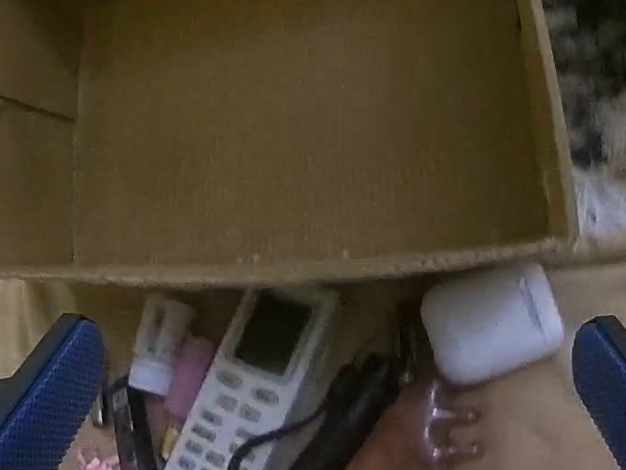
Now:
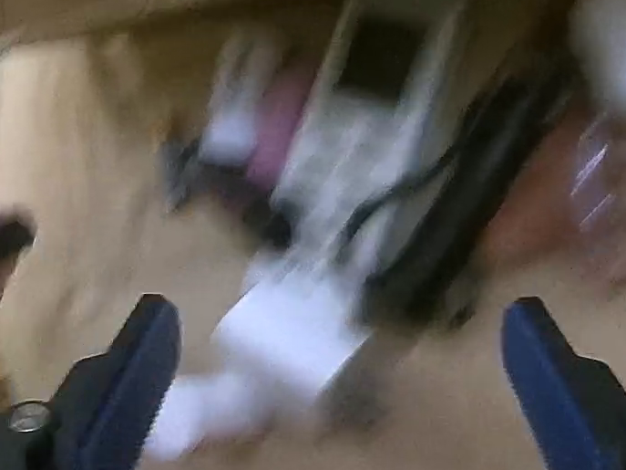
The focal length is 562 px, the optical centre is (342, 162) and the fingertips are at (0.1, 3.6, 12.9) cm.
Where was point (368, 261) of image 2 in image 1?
out of view
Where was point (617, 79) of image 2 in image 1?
[453, 357]
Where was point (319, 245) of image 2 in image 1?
out of view
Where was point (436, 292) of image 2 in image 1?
out of view
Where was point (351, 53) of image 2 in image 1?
[246, 330]
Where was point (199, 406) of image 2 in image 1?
out of view
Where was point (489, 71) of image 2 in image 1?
[357, 346]
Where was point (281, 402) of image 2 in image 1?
out of view
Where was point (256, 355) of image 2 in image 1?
out of view
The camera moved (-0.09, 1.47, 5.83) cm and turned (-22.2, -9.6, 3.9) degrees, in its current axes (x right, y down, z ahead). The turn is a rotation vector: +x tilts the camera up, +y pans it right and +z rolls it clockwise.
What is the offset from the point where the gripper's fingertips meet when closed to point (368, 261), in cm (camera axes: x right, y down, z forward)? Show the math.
Match in image 1: out of view, so can't triangulate
Depth by eye ≈ 17.8 cm
Right of the camera = (x - centre x) * depth / focal length = (368 - 342) * 17.8 / 562 = 0.8 cm
Down from the camera = (y - centre y) * depth / focal length = (261 - 162) * 17.8 / 562 = 3.1 cm
From the fingertips = (right, down, depth) - fingertips = (0.8, 3.1, 17.8) - (0.1, 3.6, 12.9) = (0.7, -0.5, 4.9) cm
Between the fingers? no
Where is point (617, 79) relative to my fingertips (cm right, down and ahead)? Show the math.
Match in image 1: (453, 357)
Lens distortion: too large to triangulate
Depth by eye ≈ 14.2 cm
Right of the camera ≈ 7.7 cm
Down from the camera ≈ -2.3 cm
From the fingertips = (right, down, depth) - fingertips = (7.7, -2.3, 14.2) - (0.1, 3.6, 12.9) = (7.6, -5.9, 1.3) cm
Between the fingers? no
